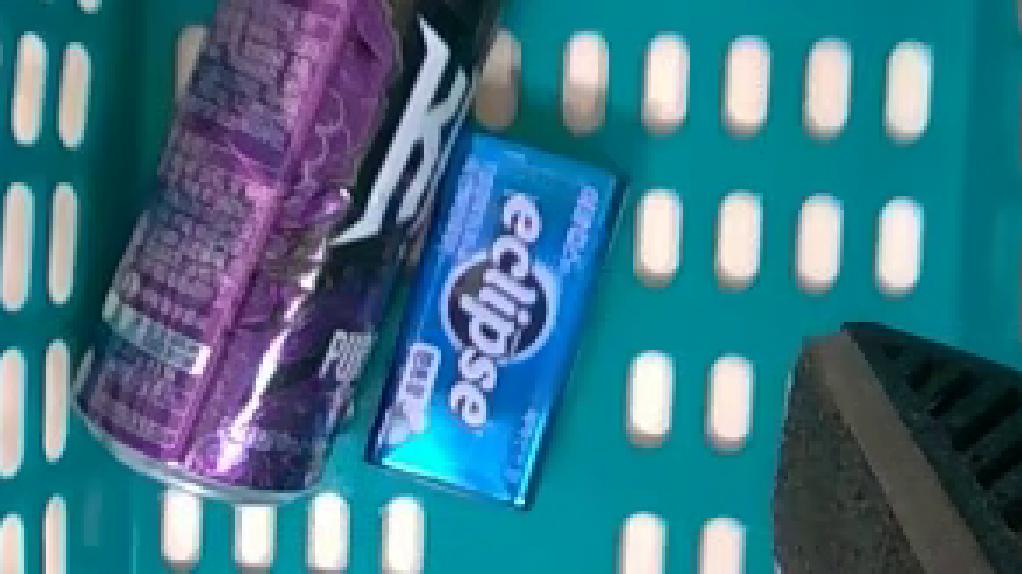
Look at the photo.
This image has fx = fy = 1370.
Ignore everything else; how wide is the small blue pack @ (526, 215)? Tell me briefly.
Side to side, the width of the small blue pack @ (526, 215) is about 0.036 m.
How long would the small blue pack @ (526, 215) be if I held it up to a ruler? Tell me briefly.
Judging from the image, the small blue pack @ (526, 215) is about 0.074 m long.
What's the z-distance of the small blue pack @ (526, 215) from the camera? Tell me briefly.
From the lens, the small blue pack @ (526, 215) is about 0.292 m away.
